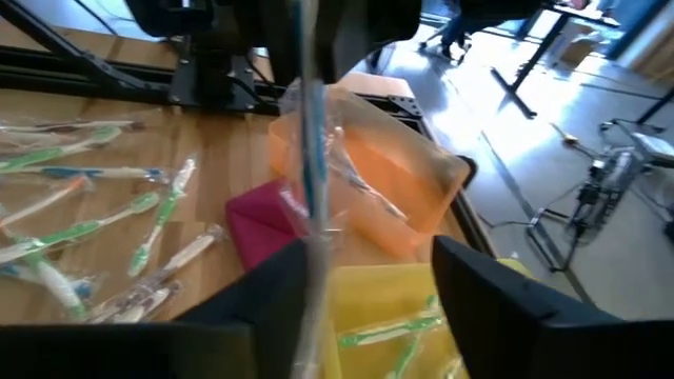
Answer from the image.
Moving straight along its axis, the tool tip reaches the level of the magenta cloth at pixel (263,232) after 27 cm.
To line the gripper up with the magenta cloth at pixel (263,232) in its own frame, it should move 11 cm to the left and 13 cm down.
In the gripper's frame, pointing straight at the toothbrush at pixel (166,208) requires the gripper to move down.
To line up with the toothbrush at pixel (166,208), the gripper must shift left.
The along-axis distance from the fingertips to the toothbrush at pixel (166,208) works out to 27 cm.
